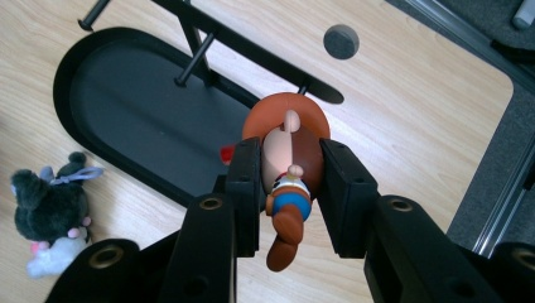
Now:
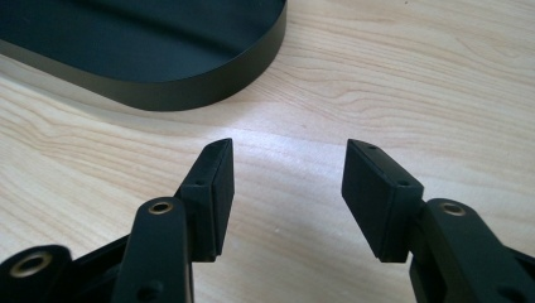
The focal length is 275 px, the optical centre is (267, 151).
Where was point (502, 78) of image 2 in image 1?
hidden
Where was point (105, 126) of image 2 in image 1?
hidden
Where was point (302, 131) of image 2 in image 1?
hidden
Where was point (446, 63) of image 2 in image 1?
hidden
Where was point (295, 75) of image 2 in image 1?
hidden
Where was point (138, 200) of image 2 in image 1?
hidden
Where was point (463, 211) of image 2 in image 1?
on the gripper
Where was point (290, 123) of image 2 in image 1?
hidden
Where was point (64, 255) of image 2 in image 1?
on the gripper
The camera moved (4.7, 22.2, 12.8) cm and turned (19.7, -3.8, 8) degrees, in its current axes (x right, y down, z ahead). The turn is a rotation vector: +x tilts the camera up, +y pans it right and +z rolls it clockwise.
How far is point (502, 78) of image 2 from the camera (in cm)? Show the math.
Match in image 1: hidden, so can't triangulate
Depth ≈ 17.6 cm
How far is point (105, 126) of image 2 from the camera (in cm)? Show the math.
Match in image 1: hidden, so can't triangulate
Depth ≈ 16.6 cm
